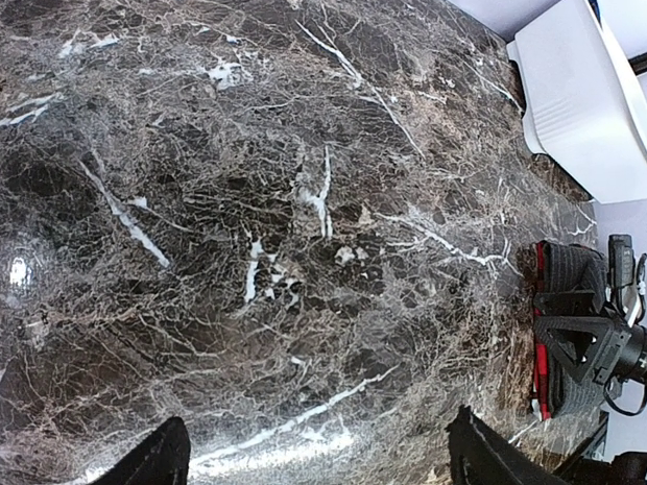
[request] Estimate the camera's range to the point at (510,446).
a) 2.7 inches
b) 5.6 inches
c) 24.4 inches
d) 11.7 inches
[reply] a
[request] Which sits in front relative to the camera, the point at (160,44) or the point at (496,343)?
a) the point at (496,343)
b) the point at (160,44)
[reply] b
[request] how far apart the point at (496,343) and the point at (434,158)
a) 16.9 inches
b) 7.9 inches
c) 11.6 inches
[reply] b
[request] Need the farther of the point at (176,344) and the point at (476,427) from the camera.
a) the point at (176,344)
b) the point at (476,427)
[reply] a
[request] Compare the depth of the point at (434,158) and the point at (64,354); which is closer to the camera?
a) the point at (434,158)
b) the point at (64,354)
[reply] b
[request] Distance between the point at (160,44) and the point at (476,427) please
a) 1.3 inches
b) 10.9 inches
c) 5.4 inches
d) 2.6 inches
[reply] b
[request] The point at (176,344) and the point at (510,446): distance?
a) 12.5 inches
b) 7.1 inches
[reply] b
